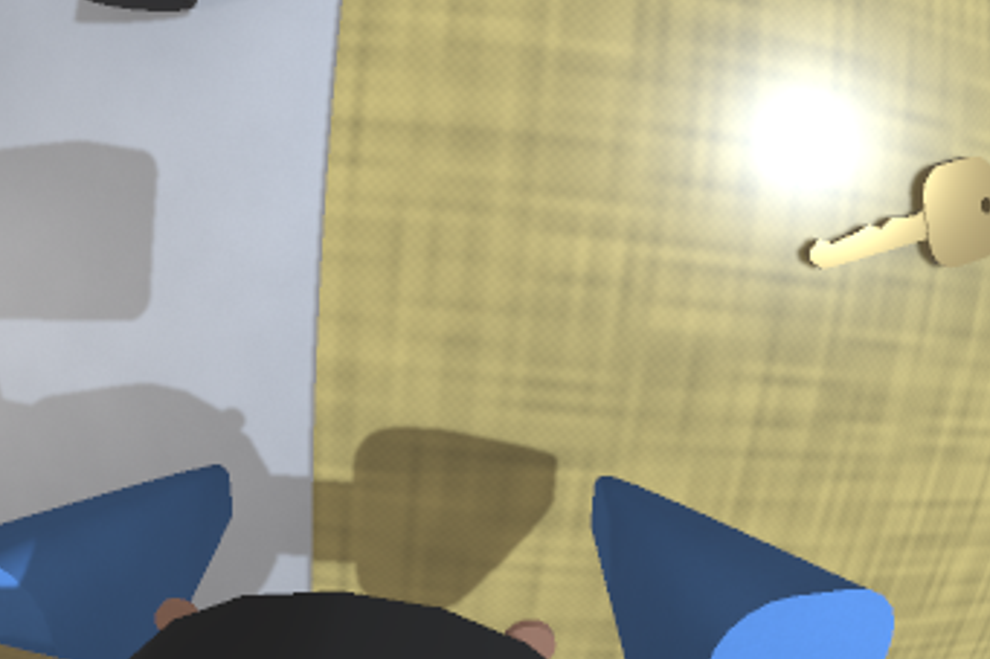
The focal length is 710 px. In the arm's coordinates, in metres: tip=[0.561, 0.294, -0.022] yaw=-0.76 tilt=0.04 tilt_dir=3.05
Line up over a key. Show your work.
Key: at (933, 222)
Going straight down, the gripper lands at: (416, 465)
Error right in the image ≈ 0.121 m
Error up in the image ≈ 0.061 m
Image right, in the arm's axes = (cos(yaw), sin(yaw)) = (cos(-0.76), sin(-0.76)) = (0.725, -0.689)
Image up, in the arm's axes = (-sin(yaw), cos(yaw)) = (0.689, 0.725)
Move = error right × image right + error up × image up = 0.121 × (0.725, -0.689) + 0.061 × (0.689, 0.725) = (0.130, -0.039) m
New position = tip + move = (0.561, 0.294) + (0.130, -0.039) = (0.691, 0.255) m
Length of the move = √(0.130² + (-0.039)²) = 0.136 m
Already lined up (within 0.02 m)? 0.136 ≥ 0.02, so no
